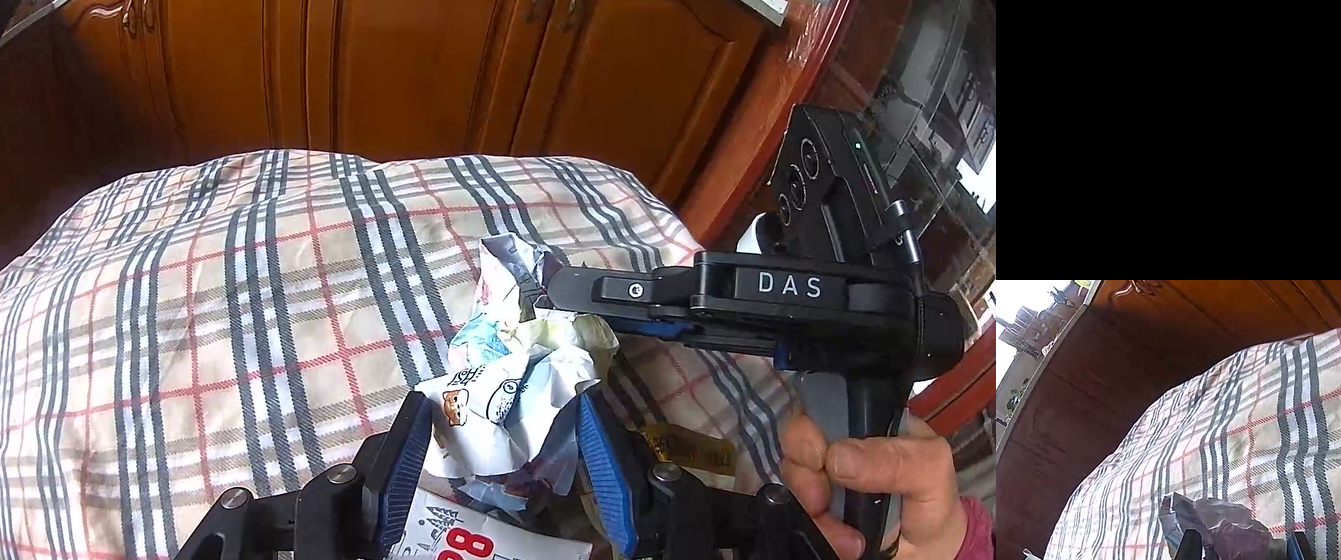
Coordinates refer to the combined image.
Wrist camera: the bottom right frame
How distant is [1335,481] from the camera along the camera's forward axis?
12.1cm

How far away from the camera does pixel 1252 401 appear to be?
0.218 metres

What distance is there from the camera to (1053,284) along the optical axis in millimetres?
1746

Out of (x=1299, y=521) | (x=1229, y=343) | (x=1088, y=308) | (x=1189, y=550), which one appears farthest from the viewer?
(x=1088, y=308)

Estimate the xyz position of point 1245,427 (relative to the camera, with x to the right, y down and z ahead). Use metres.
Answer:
(0.055, 0.005, 0.205)

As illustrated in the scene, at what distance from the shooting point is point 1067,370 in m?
1.342

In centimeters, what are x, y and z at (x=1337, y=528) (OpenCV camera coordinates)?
(7.4, 4.7, 10.7)

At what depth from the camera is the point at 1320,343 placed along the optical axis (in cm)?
18.3

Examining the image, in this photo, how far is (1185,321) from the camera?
3.644 ft

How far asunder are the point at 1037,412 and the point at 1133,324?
0.594 meters

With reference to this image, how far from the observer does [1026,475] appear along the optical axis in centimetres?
125.0

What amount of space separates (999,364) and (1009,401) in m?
0.399

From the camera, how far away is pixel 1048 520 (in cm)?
128.0

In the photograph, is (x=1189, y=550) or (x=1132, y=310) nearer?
(x=1189, y=550)

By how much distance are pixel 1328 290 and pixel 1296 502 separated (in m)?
0.713

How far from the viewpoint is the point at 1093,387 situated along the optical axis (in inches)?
54.66

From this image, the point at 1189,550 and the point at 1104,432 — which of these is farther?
the point at 1104,432

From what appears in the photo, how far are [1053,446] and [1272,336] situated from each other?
1.044 metres

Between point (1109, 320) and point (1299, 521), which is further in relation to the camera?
point (1109, 320)

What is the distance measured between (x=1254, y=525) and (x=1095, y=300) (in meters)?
1.367

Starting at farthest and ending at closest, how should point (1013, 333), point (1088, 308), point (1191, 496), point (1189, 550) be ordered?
point (1013, 333)
point (1088, 308)
point (1191, 496)
point (1189, 550)

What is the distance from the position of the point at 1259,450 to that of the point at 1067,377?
1.302 metres

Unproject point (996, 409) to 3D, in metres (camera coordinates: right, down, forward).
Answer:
(-1.042, -0.098, 1.546)
